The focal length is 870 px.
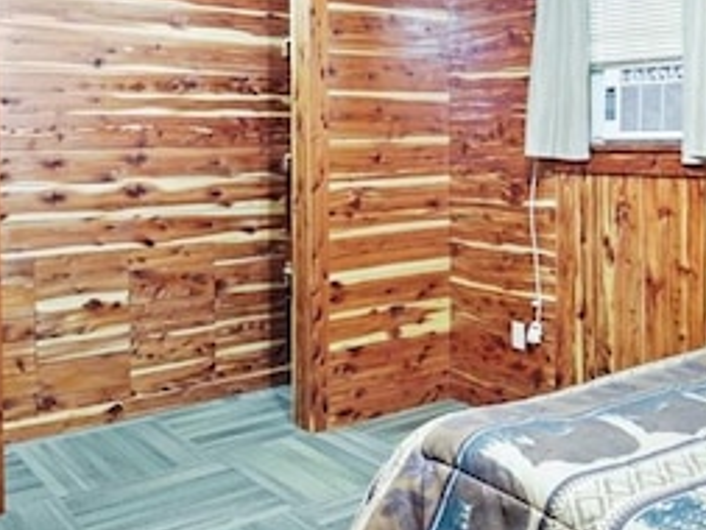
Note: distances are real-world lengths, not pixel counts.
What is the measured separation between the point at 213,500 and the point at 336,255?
48.5 inches

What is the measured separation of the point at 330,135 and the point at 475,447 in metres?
2.44

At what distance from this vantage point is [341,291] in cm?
403

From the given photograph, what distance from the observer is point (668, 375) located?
2236mm

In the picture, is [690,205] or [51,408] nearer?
[690,205]

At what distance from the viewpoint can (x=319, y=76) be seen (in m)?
3.85

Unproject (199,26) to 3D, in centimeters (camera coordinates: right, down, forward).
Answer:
(-76, -120, 440)

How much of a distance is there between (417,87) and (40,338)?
2.12 meters

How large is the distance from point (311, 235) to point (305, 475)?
3.46 ft

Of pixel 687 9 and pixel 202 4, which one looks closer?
pixel 687 9

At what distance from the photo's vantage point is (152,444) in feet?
13.0

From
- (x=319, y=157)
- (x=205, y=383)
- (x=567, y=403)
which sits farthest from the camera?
(x=205, y=383)

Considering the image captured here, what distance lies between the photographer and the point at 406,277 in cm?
422

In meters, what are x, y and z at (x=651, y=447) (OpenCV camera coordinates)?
(0.59, 0.36, 1.68)

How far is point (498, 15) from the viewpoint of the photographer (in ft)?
13.0

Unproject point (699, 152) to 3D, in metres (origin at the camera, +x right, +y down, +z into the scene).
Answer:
(1.25, -0.41, 3.04)

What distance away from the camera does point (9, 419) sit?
13.3ft

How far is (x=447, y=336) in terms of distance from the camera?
439 centimetres

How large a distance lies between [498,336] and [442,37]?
4.83 feet

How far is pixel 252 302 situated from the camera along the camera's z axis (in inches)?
186

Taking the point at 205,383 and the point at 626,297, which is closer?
the point at 626,297

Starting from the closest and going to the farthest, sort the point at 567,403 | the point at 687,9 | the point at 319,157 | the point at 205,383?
the point at 567,403 → the point at 687,9 → the point at 319,157 → the point at 205,383

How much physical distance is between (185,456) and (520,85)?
2203mm
